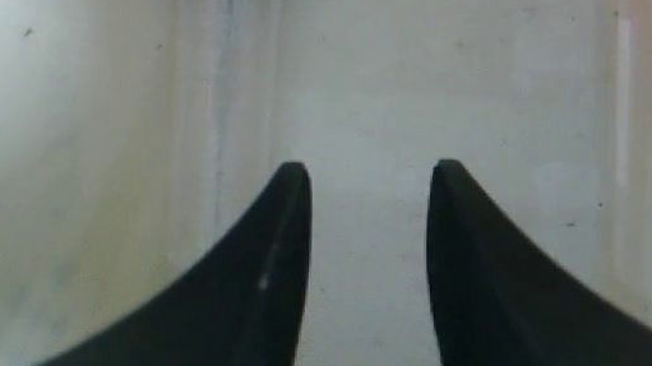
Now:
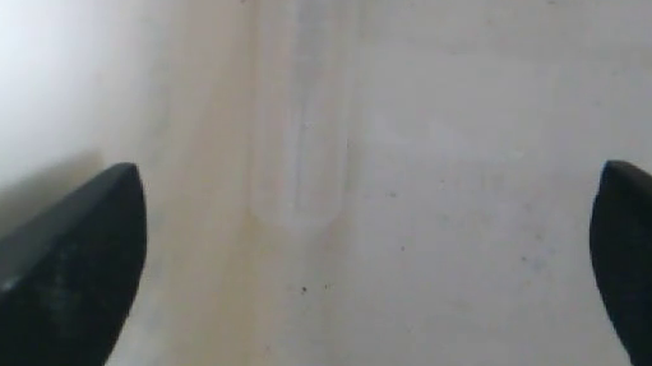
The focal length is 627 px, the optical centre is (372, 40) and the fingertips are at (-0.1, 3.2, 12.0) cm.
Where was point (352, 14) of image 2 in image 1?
[271, 59]
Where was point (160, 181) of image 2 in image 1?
[63, 234]
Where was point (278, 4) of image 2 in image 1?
[196, 50]
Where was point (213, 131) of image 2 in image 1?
[125, 181]
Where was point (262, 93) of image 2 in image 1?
[178, 140]
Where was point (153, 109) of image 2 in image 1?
[57, 161]
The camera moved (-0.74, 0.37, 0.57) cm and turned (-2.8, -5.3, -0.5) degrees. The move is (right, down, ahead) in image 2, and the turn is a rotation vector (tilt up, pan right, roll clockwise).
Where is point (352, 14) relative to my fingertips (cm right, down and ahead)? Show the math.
In image 1: (271, 59)
Lens distortion: small
With the camera's turn undone = (271, 59) rotated by (2.8, 5.3, 0.5) degrees = (330, 28)
Disparity in x = 330 − 352 = -22 px
Pixels from centre = 330 − 372 = -42 px
Depth = (focal length × move right − pixels from centre × move ahead) / disparity = (627 × (-0.74) − (-42) × 0.57) / (-22) = (-463.98 − (-23.94)) / (-22) = -440.04 / (-22) = 20.0 cm
Right of the camera = (x − centre x) × depth / focal length = (352 − 372) × 20.0 / 627 = -0.6 cm
Down from the camera = (y − centre y) × depth / focal length = (14 − 40) × 20.0 / 627 = -0.8 cm
From the fingertips = (right, down, depth) − fingertips = (-0.6, -0.8, 20.0) − (-0.1, 3.2, 12.0) = (-0.5, -4.0, 8.0) cm
Would the fingertips close on that exact spot? no
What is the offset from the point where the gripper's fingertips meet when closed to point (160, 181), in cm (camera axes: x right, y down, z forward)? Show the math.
In image 1: (63, 234)
Lens distortion: small, but the shift is too small to rely on once the turn is undone
Depth ≈ 15.4 cm
Right of the camera = (x − centre x) × depth / focal length = (160 − 372) × 15.4 / 627 = -5.2 cm
Down from the camera = (y − centre y) × depth / focal length = (181 − 40) × 15.4 / 627 = 3.5 cm
From the fingertips = (right, down, depth) − fingertips = (-5.2, 3.5, 15.4) − (-0.1, 3.2, 12.0) = (-5.1, 0.3, 3.4) cm
Would the fingertips close on that exact spot? no
